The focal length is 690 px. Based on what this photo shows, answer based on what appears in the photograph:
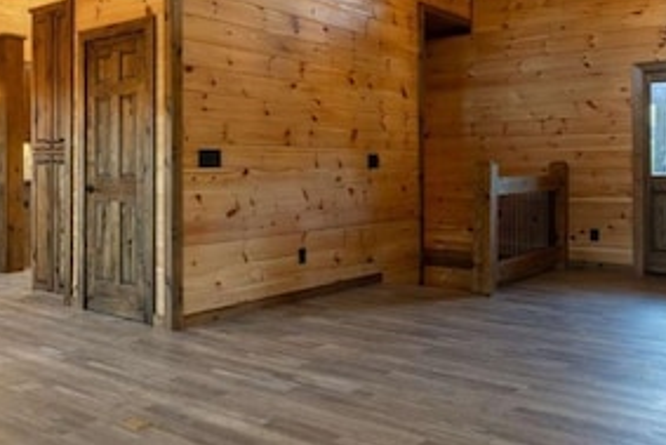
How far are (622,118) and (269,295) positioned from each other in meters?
4.13

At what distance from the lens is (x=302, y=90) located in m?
5.70

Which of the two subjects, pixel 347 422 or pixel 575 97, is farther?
pixel 575 97

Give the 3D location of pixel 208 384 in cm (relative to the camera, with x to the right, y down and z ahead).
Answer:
(-65, 81, 355)

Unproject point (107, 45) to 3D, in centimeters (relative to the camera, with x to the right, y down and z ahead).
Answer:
(-173, -135, 504)

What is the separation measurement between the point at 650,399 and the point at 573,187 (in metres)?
4.31

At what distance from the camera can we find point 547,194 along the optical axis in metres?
7.56

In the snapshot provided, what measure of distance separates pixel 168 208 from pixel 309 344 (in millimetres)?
1335

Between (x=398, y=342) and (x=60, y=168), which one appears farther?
(x=60, y=168)

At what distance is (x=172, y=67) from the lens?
4609 millimetres

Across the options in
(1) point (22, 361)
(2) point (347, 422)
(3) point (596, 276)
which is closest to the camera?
(2) point (347, 422)

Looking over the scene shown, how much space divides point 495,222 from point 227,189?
95.5 inches

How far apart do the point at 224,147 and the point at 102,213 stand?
1.08 m

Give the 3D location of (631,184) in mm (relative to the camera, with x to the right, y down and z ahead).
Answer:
(2921, -406, 7208)

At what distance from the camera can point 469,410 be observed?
3259mm

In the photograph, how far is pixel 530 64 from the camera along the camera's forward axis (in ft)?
25.1

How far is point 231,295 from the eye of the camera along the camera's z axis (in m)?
5.15

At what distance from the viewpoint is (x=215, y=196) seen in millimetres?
4957

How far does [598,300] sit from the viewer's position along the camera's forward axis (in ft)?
19.5

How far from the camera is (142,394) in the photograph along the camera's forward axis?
3367 millimetres

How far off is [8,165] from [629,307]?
6.12 metres

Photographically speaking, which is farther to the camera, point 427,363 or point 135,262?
point 135,262

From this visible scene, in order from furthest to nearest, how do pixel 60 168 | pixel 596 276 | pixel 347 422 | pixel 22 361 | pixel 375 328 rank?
pixel 596 276 > pixel 60 168 > pixel 375 328 > pixel 22 361 > pixel 347 422
